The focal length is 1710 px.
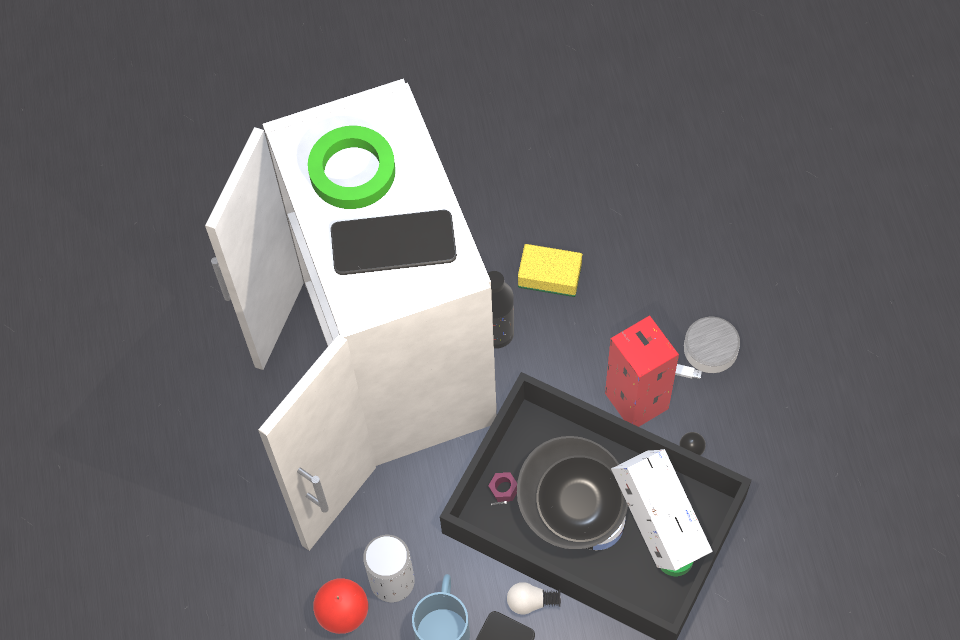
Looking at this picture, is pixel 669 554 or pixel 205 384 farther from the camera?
pixel 205 384

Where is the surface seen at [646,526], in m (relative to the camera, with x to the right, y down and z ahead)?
(0.238, 0.295, 2.437)

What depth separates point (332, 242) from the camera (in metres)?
2.24

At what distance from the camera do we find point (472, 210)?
2.80 m

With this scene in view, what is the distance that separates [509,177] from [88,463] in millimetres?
819

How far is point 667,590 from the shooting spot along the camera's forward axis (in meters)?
2.51

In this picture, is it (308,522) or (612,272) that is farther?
(612,272)

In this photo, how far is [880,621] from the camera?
248.2 cm

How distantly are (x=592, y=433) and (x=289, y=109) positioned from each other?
30.53 inches

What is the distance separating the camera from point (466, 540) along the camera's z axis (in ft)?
8.28

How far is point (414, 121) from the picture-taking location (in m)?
2.33

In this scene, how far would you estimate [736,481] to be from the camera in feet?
8.22

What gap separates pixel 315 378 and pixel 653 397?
603 millimetres

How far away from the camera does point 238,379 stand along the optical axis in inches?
105.34

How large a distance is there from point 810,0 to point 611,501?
39.84 inches

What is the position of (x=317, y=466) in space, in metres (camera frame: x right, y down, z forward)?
(-0.225, 0.203, 2.365)

